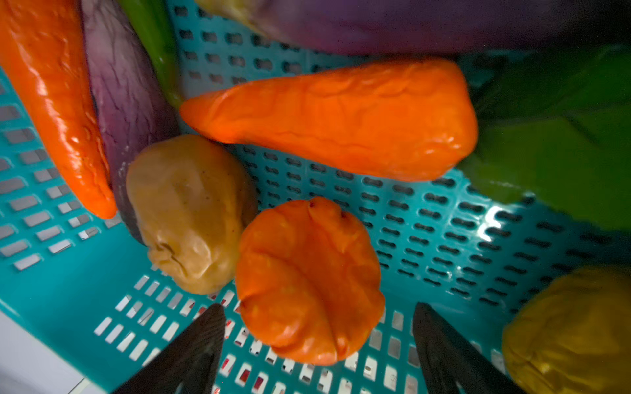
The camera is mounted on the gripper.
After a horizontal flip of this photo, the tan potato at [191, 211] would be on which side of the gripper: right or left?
right

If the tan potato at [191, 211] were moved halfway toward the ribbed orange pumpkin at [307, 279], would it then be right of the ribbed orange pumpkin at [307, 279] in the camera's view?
no

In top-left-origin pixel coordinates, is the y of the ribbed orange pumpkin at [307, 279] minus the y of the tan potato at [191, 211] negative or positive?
positive

